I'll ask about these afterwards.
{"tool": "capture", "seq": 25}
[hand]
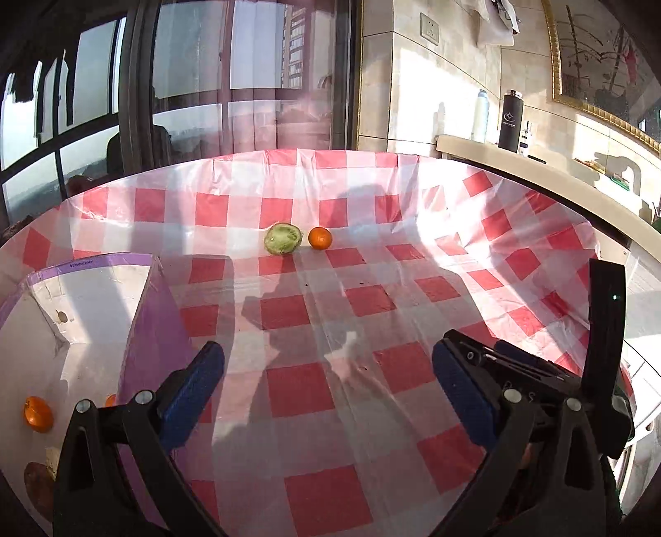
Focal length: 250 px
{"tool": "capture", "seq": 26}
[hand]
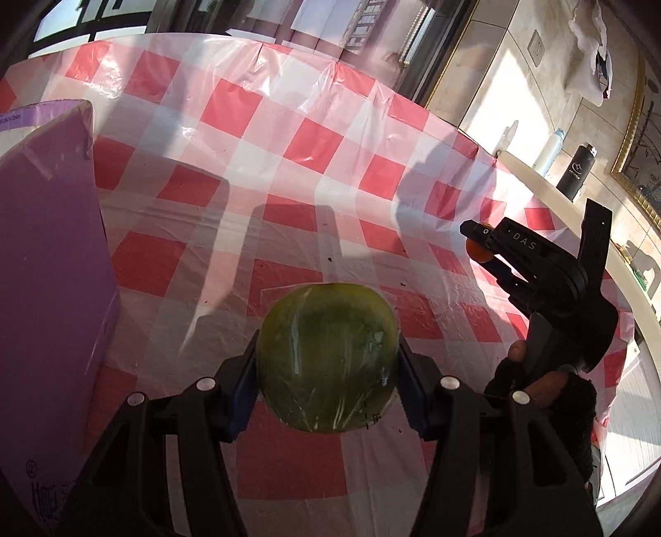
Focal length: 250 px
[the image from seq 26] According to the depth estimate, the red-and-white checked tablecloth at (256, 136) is 251 millimetres from the camera.
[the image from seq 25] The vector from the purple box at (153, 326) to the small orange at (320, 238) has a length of 312 millimetres.
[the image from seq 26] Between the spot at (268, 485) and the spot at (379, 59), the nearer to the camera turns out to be the spot at (268, 485).
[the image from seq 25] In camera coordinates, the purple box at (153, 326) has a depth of 146 millimetres.
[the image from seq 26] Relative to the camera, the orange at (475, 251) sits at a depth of 227 millimetres.
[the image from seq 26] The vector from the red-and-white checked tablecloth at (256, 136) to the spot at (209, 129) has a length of 56 millimetres.
